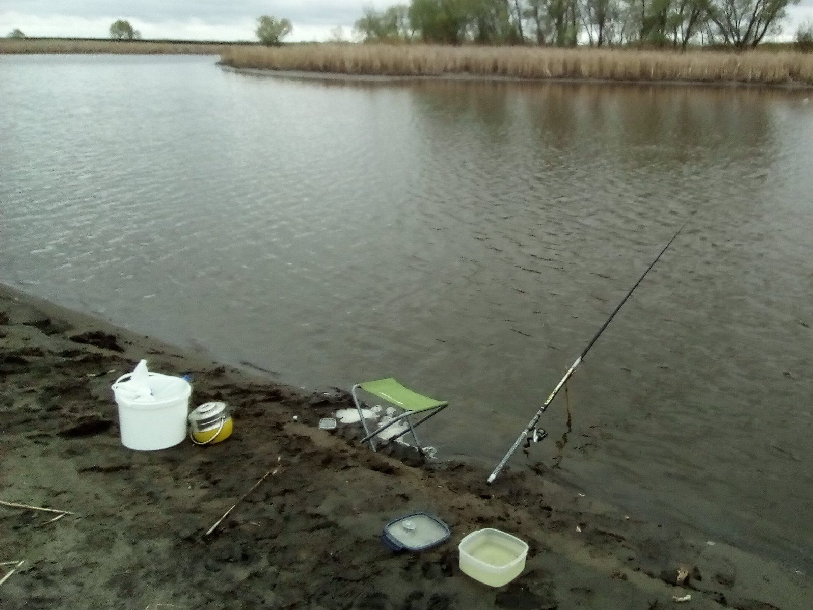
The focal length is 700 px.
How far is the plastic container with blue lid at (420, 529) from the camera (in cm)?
386.9
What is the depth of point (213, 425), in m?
4.746
